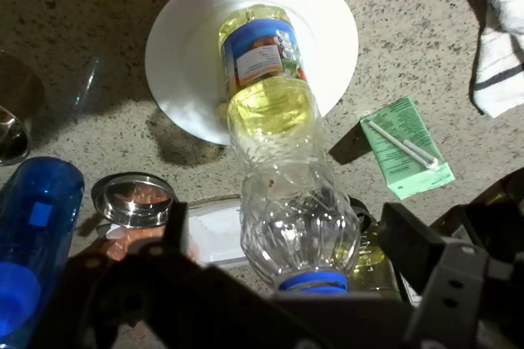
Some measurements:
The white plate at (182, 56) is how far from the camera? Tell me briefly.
Estimated at 14.7 inches.
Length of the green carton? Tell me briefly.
Somewhere around 4.5 inches.
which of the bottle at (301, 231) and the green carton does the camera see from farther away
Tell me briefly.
The green carton, I'd say.
